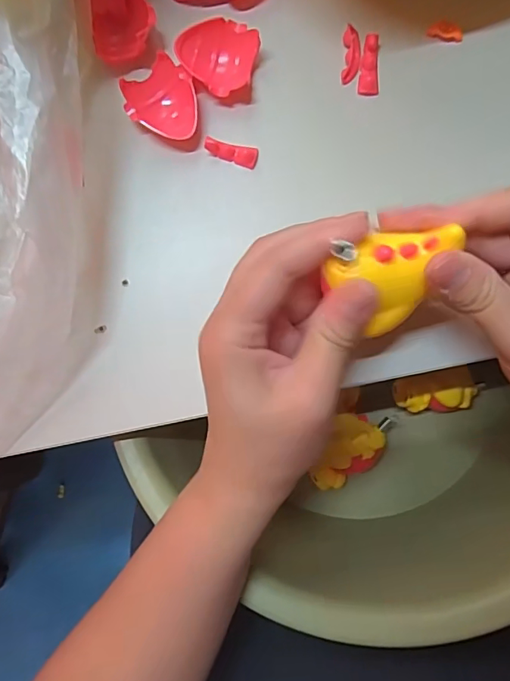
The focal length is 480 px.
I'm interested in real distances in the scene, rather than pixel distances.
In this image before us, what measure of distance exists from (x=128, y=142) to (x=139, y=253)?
0.208 ft

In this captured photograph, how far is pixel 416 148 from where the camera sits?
0.898ft

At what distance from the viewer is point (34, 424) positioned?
279 millimetres

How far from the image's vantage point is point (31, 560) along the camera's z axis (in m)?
1.07

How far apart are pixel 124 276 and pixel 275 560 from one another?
24.1 cm

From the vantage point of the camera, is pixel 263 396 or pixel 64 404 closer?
pixel 263 396

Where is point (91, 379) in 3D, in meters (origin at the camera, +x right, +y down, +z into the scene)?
(-0.096, 0.023, 0.282)

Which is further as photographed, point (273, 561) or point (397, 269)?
point (273, 561)

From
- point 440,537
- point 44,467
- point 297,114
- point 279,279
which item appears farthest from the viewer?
point 44,467

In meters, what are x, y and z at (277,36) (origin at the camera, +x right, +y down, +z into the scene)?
(0.013, -0.171, 0.271)

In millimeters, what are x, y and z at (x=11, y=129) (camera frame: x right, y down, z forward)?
(-110, -95, 217)

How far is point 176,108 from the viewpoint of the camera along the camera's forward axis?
0.27m

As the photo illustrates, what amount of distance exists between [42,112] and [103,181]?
5.9 centimetres

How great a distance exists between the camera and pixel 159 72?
0.27 m

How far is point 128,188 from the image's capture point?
27.7 centimetres

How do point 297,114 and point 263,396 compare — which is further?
point 297,114

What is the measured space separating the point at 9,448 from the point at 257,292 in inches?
7.14

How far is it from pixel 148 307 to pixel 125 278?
0.02m

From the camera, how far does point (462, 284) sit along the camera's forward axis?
20.0 cm

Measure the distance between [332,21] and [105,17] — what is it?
12.8 cm

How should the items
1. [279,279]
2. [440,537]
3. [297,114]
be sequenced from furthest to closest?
[440,537] > [297,114] > [279,279]

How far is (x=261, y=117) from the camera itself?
0.902 feet

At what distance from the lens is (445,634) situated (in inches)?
10.67
